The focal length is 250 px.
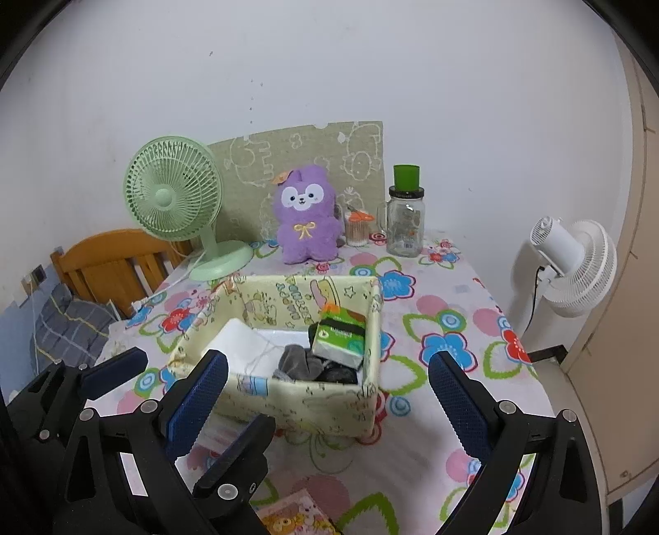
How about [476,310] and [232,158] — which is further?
[232,158]

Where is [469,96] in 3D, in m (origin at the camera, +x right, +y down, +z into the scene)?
(0.336, -0.439, 0.409)

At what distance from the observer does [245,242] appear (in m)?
0.666

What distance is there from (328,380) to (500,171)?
2.122 ft

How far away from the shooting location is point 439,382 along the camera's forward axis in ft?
0.322

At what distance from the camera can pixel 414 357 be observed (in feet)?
0.978

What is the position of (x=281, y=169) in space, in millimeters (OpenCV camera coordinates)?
(-110, -267, 554)

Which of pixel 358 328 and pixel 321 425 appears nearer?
pixel 321 425

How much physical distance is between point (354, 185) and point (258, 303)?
38.5 centimetres

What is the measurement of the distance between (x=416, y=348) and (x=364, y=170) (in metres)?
0.420

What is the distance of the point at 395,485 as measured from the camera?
0.171m

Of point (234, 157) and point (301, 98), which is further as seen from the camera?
point (234, 157)

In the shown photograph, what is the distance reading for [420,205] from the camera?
17.79 inches

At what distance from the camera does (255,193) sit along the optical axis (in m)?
0.590

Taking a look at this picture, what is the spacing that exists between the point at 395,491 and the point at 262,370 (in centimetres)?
18.7

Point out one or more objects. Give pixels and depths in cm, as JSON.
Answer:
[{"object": "box", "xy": [312, 403], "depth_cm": 18.2}]

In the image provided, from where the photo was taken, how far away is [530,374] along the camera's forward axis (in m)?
0.235

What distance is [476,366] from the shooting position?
0.880 ft
